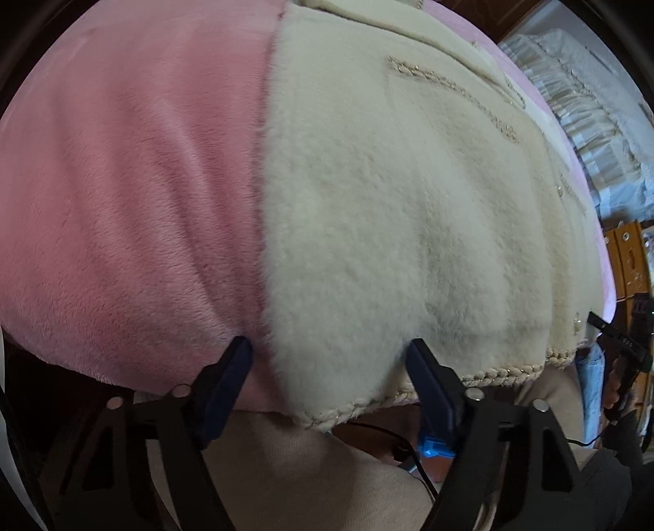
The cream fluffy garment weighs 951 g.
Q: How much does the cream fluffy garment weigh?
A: The cream fluffy garment weighs 951 g.
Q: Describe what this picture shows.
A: A black two-fingered gripper is held in front of a cream fluffy garment with braided trim, lying on a pink plush surface, with furniture and ruffled bedding in the background.
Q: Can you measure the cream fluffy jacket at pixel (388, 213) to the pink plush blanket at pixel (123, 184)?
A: 12.5 cm
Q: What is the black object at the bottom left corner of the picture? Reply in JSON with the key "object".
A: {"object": "gripper finger"}
